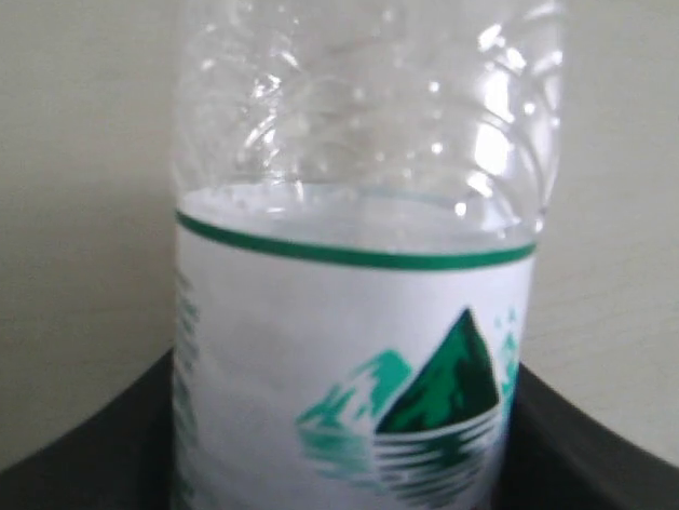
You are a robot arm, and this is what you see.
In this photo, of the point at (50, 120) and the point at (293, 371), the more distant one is the point at (50, 120).
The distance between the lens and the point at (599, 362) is 13.6 cm.
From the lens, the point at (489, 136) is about 12.4 cm away.
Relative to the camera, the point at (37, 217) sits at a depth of 12.2 cm.
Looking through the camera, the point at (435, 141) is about 12.5 cm away.
